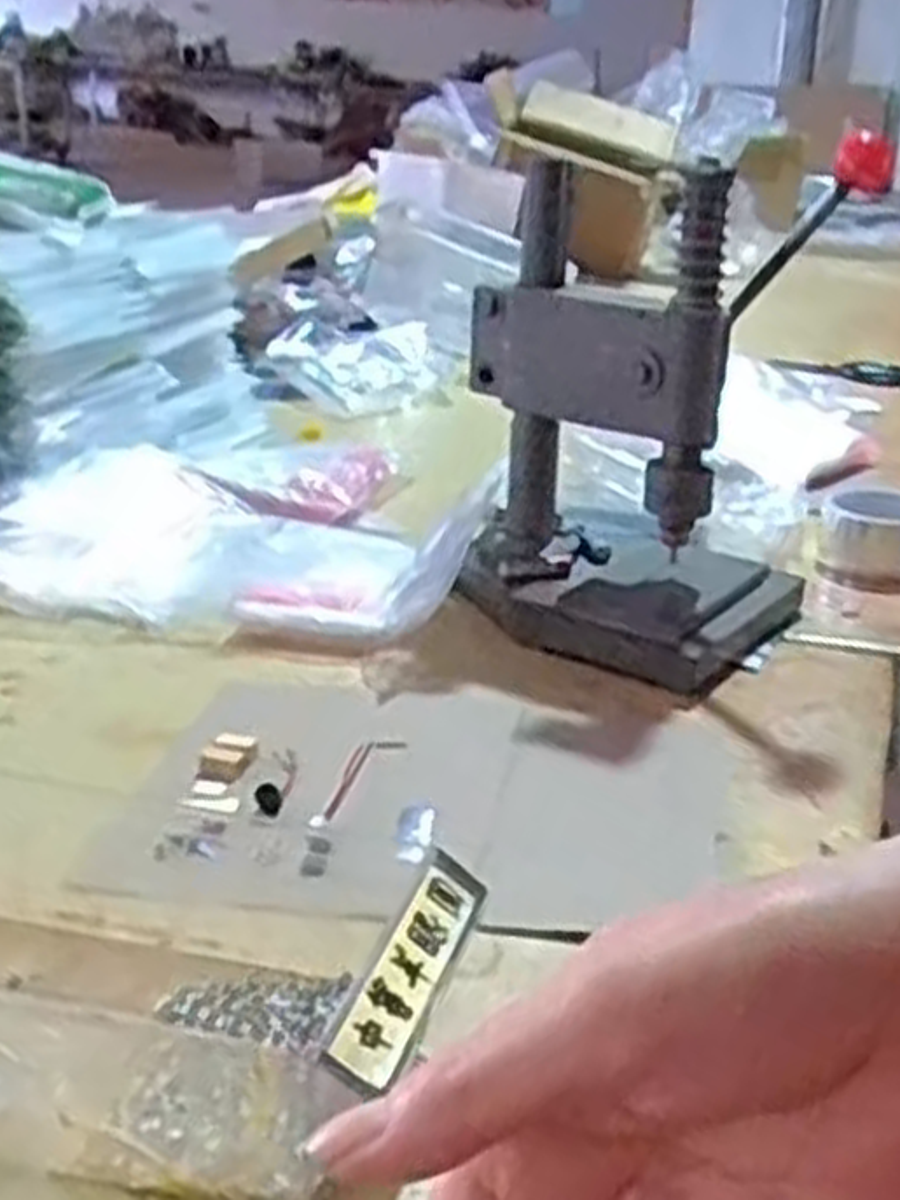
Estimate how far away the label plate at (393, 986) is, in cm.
45.1
